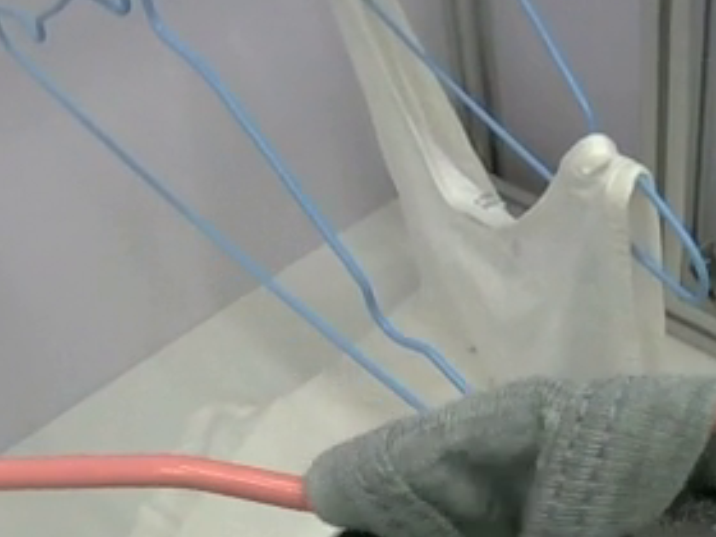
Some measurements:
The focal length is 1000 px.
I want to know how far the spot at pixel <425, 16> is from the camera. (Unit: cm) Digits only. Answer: 92.3
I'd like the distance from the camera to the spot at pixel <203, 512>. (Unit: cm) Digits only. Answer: 71.8
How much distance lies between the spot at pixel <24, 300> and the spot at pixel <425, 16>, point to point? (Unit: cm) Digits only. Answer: 42.2
